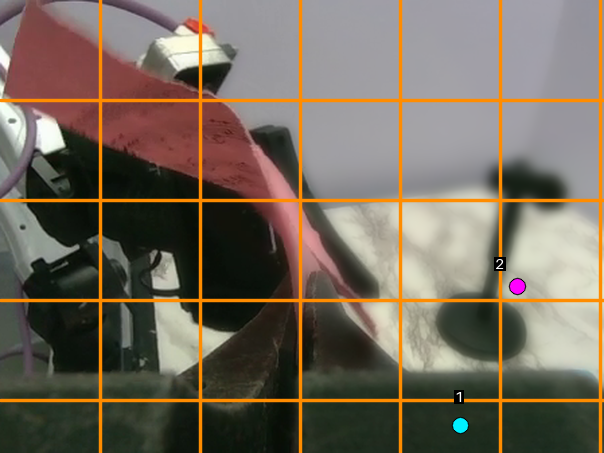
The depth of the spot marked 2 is 724 mm.
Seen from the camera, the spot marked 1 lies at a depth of 31 mm.
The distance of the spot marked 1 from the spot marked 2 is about 755 mm.
